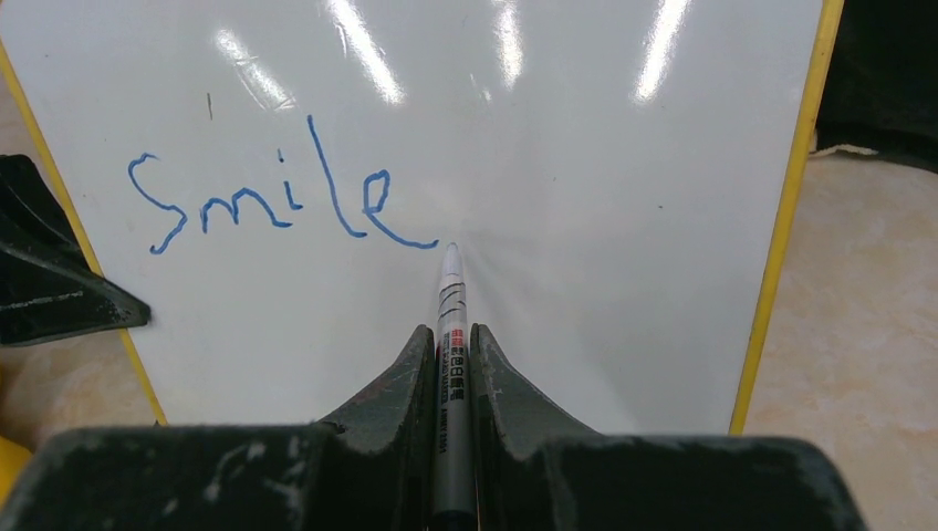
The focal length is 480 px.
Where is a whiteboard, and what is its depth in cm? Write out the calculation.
Position in the image: (291, 138)
Edges: (79, 216), (773, 216)
Size in the image = 773 - 79 = 694 px
Real size: about 33.9 cm
Depth = focal length * real size / size in the image = 480 * 33.9 / 694 = 23.4 cm
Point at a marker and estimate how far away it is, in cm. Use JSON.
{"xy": [454, 470], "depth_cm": 8.6}
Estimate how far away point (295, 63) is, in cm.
19.9
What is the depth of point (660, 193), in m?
0.19
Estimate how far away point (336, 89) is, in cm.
20.1
